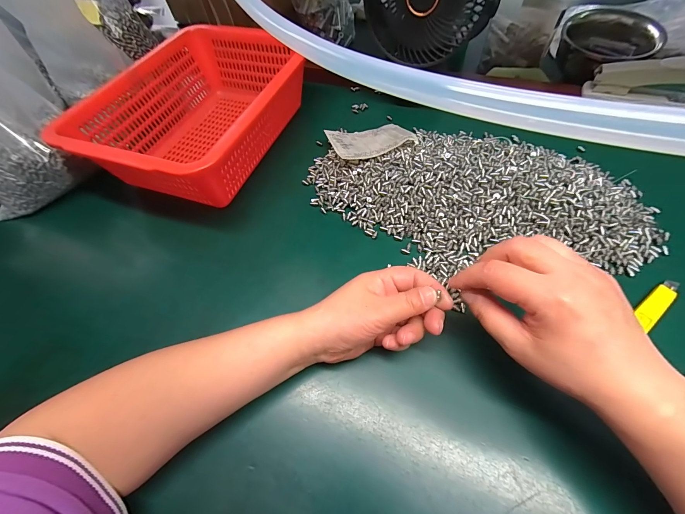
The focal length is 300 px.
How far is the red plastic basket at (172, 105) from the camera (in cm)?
41.2
